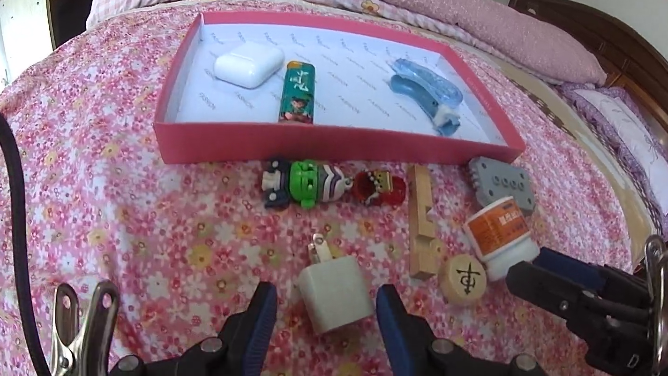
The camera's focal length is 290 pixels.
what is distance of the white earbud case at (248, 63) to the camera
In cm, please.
18.1 centimeters
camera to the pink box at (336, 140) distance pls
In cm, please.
15.8 centimeters
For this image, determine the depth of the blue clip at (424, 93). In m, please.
0.230 meters
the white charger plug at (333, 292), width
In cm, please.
2.9 centimeters
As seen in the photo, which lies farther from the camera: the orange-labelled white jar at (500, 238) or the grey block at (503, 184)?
The grey block
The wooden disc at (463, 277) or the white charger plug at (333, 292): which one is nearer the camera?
The white charger plug
